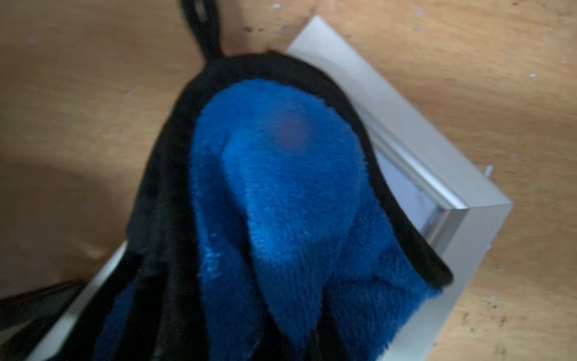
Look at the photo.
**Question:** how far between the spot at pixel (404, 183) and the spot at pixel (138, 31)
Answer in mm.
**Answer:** 174 millimetres

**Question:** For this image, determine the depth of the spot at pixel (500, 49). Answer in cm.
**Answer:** 14.2 centimetres

